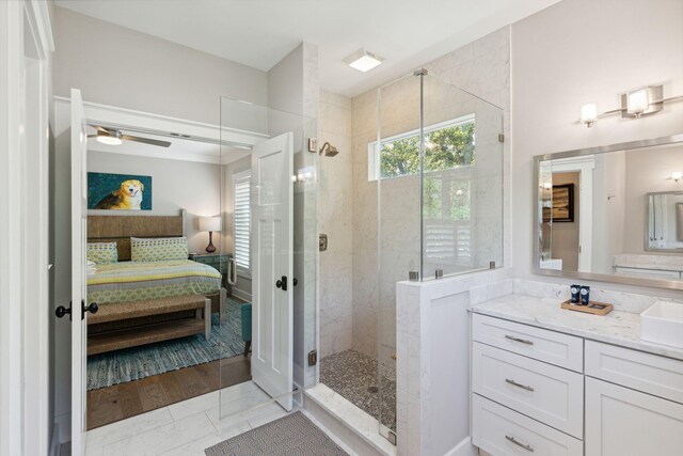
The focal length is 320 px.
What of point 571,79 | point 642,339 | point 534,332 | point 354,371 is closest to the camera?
point 642,339

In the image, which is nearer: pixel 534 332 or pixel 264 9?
pixel 534 332

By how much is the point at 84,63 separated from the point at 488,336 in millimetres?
3156

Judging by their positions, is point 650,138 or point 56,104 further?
point 56,104

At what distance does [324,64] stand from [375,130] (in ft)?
2.69

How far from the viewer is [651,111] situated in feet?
5.67

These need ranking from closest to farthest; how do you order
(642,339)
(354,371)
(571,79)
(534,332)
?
1. (642,339)
2. (534,332)
3. (571,79)
4. (354,371)

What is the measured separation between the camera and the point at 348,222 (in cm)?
361

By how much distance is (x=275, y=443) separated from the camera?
210 centimetres

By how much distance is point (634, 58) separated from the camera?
180 centimetres

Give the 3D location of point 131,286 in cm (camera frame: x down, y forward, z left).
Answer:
(71, 387, 254)

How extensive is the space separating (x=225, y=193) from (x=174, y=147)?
3.58 metres

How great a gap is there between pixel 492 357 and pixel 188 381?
257 centimetres

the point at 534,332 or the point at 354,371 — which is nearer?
the point at 534,332

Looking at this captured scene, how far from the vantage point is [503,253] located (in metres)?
2.36

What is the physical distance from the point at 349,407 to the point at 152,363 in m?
2.21

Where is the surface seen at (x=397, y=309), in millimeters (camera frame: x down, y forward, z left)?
(442, 1744, -305)

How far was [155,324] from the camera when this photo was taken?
3.89m

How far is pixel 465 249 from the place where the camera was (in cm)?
214

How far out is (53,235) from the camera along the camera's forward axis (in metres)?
2.06

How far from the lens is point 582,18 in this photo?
198 cm

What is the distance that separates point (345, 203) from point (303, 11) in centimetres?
187

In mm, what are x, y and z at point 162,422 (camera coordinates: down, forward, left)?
(1405, 2316, 1293)
